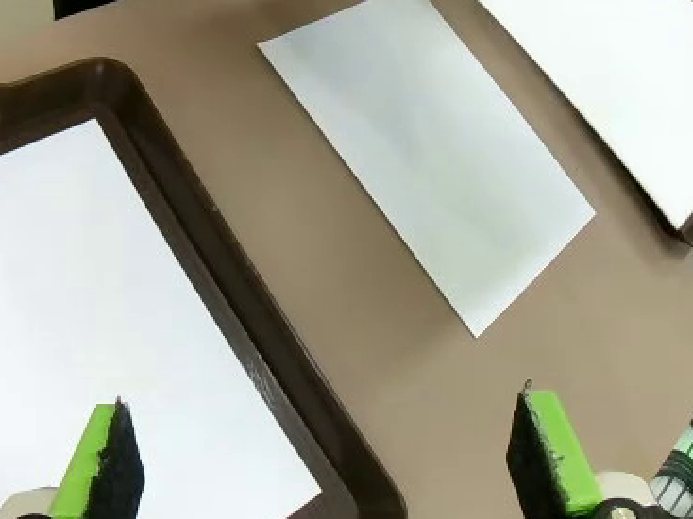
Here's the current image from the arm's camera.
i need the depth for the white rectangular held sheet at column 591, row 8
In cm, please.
39.4
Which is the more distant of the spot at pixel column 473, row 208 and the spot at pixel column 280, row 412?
spot at pixel column 473, row 208
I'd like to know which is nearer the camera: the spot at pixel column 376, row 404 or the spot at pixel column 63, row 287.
spot at pixel column 63, row 287
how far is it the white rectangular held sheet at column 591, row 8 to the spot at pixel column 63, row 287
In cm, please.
37.7
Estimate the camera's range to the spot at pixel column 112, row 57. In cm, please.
47.4
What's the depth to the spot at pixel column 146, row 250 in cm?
43.3
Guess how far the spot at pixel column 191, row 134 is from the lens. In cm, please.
48.0
